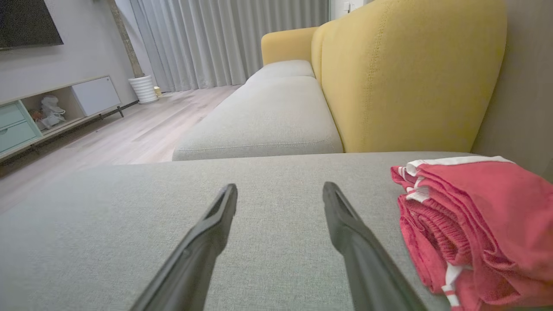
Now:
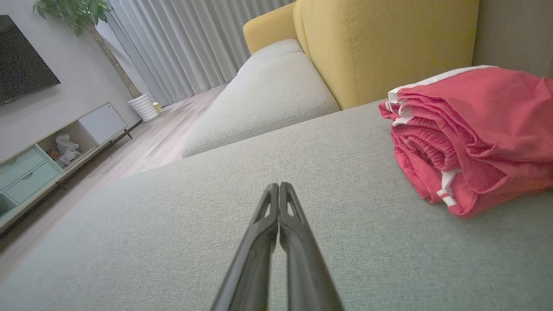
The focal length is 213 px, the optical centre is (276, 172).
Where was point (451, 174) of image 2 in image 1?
[458, 269]
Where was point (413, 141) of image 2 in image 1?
[424, 221]
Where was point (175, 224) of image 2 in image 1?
[152, 245]
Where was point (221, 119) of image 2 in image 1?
[223, 128]
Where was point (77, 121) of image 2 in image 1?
[70, 86]
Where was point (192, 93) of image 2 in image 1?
[196, 86]
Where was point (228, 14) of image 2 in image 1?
[250, 21]
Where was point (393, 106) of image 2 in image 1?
[407, 174]
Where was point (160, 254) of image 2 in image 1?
[128, 278]
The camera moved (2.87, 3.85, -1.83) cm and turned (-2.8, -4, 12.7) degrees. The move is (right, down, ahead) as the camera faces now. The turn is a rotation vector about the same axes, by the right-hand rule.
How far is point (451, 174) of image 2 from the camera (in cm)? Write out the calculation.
Match in image 1: (458, 269)
Lens distortion: too large to triangulate
Depth ≈ 19.7 cm
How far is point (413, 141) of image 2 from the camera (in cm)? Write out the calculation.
Match in image 1: (424, 221)
Lens distortion: small
With the camera's turn undone = (424, 221) rotated by (2.8, 4, -12.7) degrees = (453, 176)
Disparity in x = 453 - 413 = 40 px
Pixels from centre = 453 - 276 = 177 px
Depth = (focal length · move right - pixels from centre · move ahead) / disparity = (213 · 2.87 - 177 · (-1.83)) / 40 = (611.31 - (-323.91)) / 40 = 935.22 / 40 = 23.4 cm
